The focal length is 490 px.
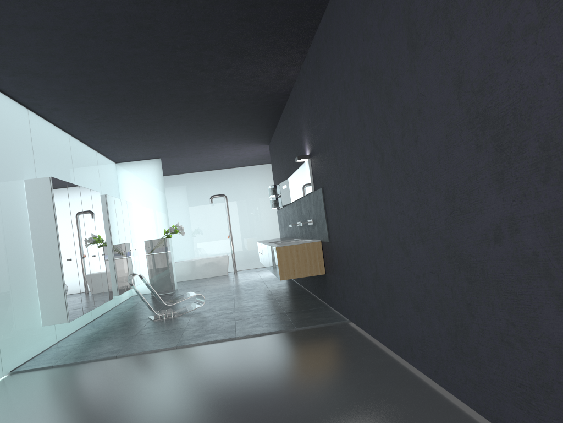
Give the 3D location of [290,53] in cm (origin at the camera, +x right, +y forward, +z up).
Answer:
(13, 693, 239)

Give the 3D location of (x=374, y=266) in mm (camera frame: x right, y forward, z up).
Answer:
(957, 5037, -461)

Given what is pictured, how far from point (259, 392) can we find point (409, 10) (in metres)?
3.20

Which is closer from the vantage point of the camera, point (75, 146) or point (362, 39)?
point (362, 39)

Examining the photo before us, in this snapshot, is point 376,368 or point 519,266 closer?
point 519,266

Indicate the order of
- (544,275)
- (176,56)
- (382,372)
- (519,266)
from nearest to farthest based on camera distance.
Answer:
(544,275), (519,266), (382,372), (176,56)

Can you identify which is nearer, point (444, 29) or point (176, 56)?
point (444, 29)

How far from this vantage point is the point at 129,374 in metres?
5.34

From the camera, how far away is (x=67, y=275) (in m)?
7.53

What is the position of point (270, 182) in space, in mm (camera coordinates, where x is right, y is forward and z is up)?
(-398, 18077, 1465)

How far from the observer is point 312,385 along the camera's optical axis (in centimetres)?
418

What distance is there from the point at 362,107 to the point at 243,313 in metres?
4.69

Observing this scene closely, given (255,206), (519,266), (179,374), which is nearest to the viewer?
(519,266)

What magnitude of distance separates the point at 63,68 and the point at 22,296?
315cm

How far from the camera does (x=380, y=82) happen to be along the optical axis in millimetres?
4128

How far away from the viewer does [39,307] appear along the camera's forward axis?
7.28 m

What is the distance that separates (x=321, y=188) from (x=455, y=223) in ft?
13.6

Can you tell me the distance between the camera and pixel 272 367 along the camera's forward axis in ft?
16.0

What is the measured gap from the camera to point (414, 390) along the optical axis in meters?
3.75

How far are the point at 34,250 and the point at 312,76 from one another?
4.84 m

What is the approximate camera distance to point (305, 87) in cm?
745

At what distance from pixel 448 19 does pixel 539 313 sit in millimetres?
1715

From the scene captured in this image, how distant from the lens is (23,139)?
7.52 metres
